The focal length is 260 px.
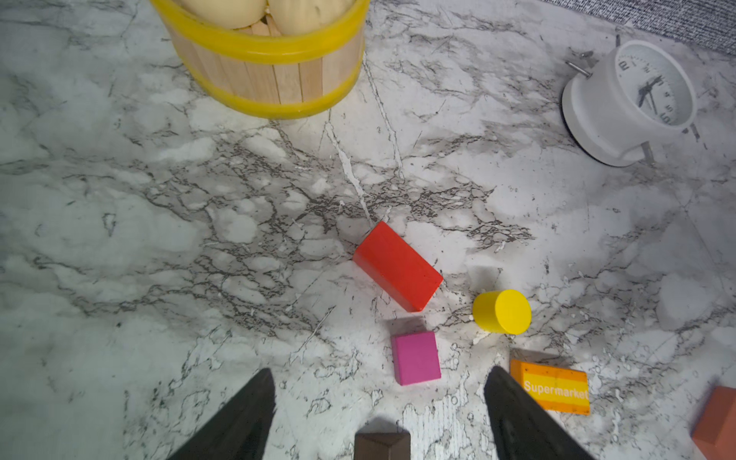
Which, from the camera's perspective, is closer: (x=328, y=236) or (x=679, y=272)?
(x=328, y=236)

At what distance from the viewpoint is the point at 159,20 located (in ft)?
0.745

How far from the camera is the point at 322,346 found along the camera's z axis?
184mm

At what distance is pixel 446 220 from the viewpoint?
230mm

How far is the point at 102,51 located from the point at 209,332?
23.3 centimetres

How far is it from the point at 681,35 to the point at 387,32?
512 millimetres

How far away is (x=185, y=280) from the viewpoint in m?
0.177

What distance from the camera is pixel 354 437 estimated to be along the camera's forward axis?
0.173m

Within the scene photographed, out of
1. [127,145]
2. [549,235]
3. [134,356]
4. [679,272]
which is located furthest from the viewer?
[679,272]

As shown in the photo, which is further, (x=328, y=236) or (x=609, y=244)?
(x=609, y=244)

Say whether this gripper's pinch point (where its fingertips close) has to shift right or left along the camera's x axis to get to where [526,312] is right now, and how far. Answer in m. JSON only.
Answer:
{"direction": "right", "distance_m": 0.109}

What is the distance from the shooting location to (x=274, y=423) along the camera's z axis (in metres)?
0.166

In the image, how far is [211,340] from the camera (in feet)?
0.562

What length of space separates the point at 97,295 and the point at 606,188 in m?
0.450

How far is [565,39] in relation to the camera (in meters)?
0.334

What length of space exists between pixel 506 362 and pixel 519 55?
321mm

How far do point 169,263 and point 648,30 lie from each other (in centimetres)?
70.2

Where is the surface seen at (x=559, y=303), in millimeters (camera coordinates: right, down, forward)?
(161, 56, 230)

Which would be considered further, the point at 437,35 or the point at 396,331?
the point at 437,35

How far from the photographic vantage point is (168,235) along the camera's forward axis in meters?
0.183

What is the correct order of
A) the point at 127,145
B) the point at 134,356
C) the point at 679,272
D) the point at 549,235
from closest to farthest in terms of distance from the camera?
1. the point at 134,356
2. the point at 127,145
3. the point at 549,235
4. the point at 679,272

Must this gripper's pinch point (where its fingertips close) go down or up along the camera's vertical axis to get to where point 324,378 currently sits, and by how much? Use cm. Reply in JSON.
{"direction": "down", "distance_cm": 4.1}

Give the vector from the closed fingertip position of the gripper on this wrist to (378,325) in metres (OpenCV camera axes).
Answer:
(0.001, 0.012, 0.101)

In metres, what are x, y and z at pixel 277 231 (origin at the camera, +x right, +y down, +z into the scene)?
(-0.078, -0.003, 0.199)

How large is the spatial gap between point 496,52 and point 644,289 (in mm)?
283

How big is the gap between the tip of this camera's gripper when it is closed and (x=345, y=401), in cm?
10.3

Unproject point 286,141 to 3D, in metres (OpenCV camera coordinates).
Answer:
(-0.079, -0.076, 0.220)
